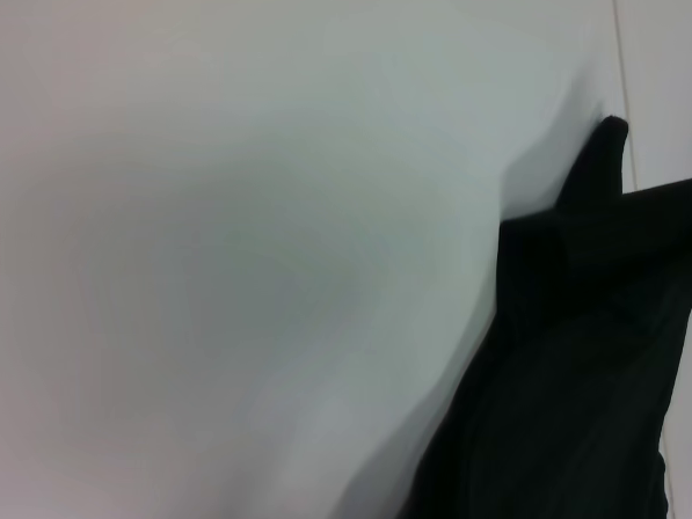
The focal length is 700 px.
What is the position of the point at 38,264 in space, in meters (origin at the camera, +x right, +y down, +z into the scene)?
(-0.047, 0.001, 0.108)

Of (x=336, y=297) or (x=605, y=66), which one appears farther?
(x=605, y=66)

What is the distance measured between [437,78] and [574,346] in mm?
108

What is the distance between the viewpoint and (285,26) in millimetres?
151

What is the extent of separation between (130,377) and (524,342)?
154 mm

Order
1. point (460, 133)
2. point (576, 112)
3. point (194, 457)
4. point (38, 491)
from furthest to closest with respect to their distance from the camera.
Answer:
1. point (576, 112)
2. point (460, 133)
3. point (194, 457)
4. point (38, 491)

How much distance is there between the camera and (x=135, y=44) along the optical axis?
120mm

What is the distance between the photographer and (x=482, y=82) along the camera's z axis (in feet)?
0.754

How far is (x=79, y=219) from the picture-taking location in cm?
11.3

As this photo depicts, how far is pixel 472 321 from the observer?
23.4cm

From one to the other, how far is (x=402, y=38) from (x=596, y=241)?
4.26 inches

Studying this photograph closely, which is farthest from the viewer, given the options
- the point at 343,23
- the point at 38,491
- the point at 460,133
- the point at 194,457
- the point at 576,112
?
the point at 576,112

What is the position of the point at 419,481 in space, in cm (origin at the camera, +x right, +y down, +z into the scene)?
(2.2, 6.6, 21.0)

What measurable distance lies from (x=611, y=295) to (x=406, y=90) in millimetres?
113

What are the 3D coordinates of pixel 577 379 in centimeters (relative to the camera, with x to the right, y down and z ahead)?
(8.3, 4.3, 25.4)

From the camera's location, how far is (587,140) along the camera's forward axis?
0.318 m

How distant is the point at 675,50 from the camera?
0.444m

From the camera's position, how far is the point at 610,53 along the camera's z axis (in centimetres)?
33.9

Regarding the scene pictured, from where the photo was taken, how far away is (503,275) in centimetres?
24.8

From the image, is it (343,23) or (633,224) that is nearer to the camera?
(343,23)

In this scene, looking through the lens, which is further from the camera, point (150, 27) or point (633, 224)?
point (633, 224)

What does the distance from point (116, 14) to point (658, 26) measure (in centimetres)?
37.5

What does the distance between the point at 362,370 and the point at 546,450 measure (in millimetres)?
103
